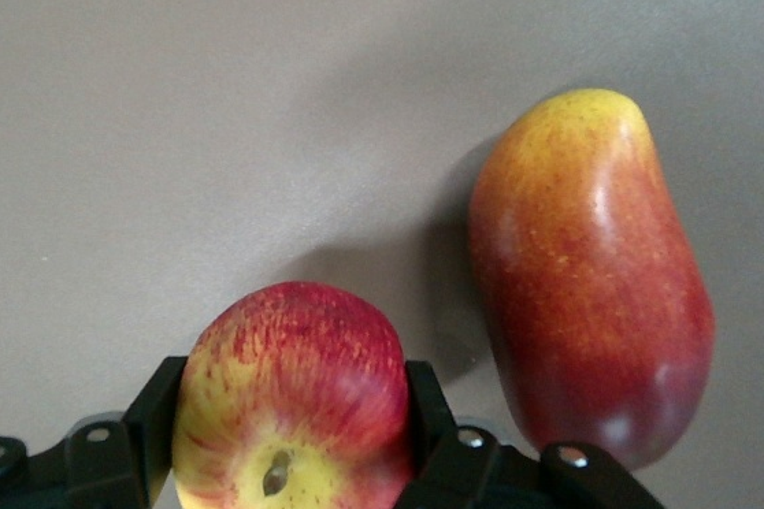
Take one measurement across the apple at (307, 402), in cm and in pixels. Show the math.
Physical size ≈ 5.8 cm
Opposite edges: (178, 402), (408, 402)
Size in pixels = 408 - 178 = 230 px
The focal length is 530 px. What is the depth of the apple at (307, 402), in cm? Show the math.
Depth = focal length × physical size / size in pixels = 530 × 5.8 / 230 = 13.4 cm
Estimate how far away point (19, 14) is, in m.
0.23
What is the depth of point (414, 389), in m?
0.14
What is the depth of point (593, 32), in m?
0.20
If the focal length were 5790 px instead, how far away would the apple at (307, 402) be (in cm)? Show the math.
Depth = focal length × physical size / size in pixels = 5790 × 5.8 / 230 = 146.0 cm
